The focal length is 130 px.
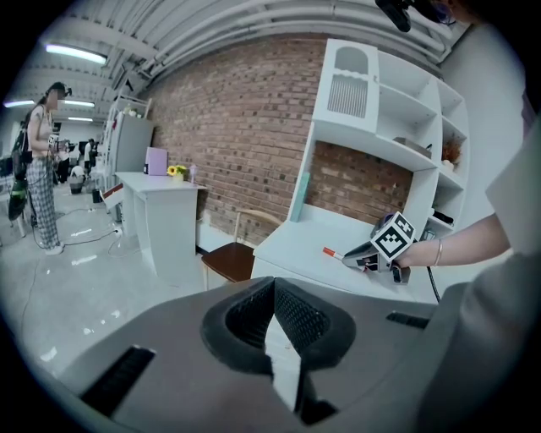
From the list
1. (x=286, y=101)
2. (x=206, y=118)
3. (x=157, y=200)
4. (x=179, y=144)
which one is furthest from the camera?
(x=179, y=144)

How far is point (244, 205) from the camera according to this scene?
41.56 inches

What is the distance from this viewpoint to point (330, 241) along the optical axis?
0.495 meters

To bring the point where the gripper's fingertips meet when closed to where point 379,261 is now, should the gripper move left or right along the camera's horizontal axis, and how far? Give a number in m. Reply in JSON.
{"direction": "right", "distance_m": 0.252}

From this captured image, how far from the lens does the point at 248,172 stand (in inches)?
38.94

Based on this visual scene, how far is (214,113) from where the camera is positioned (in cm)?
98.0

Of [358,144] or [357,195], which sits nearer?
[358,144]

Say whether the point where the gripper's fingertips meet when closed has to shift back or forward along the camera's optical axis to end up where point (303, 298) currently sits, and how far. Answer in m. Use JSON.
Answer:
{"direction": "back", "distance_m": 0.039}

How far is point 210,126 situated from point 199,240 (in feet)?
3.916

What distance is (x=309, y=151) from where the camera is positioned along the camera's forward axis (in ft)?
2.030

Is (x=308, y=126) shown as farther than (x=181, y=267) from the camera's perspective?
No

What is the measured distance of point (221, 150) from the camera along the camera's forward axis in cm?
102.9

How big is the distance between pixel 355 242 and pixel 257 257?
0.498 meters

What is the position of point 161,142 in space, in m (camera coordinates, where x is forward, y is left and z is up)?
(1.294, 1.538, 0.995)

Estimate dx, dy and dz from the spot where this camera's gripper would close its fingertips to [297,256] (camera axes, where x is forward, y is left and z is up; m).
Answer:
(0.226, -0.062, -0.062)

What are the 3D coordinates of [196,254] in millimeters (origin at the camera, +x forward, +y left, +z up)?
(1264, 840, -442)

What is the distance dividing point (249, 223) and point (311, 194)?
0.550 m

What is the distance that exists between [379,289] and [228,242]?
1.175 m

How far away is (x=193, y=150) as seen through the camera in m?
1.127

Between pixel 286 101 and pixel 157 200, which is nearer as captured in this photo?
pixel 157 200

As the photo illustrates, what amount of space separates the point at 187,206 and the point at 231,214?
0.393 m

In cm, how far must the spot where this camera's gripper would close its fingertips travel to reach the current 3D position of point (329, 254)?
32.4

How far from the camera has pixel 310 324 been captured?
0.061 metres

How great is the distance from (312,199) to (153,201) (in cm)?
111.5

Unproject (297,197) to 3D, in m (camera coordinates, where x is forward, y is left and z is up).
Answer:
(0.608, -0.124, 0.082)

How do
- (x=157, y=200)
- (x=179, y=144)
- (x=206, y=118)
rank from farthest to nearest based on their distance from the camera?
(x=179, y=144), (x=206, y=118), (x=157, y=200)

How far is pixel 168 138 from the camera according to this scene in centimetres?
123.0
